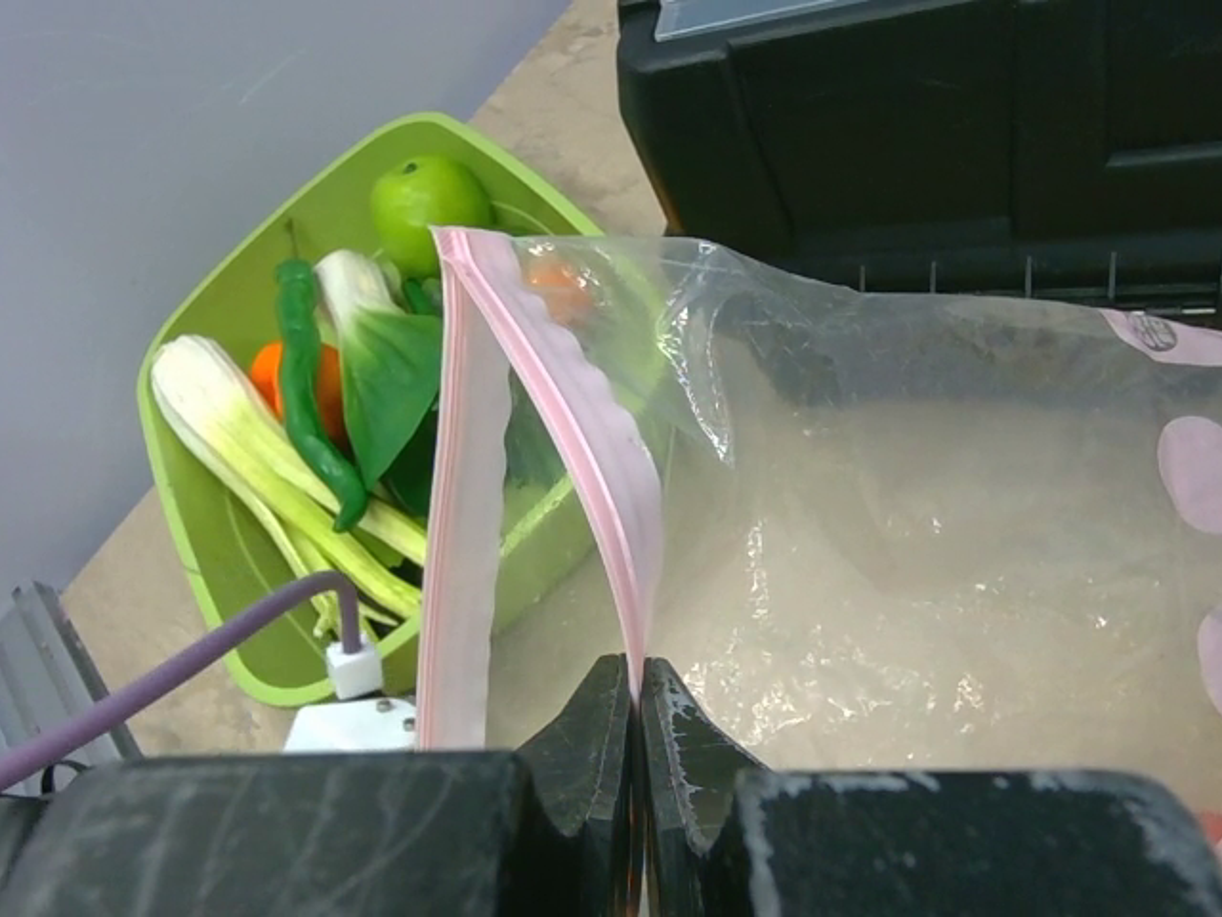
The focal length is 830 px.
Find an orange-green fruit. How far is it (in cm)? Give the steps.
Location: (428, 195)
Edges: (383, 247), (469, 171)
Size in pixels = sqrt((469 - 383)^2 + (247 - 171)^2) = 115 px
Real size: about 7.6 cm
Depth = focal length * real size / size in pixels = 830 * 7.6 / 115 = 54.9 cm
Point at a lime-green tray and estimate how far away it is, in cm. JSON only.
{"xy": [237, 568], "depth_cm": 46.6}
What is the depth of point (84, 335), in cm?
57.4
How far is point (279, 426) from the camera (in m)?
0.48
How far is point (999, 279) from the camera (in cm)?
28.2
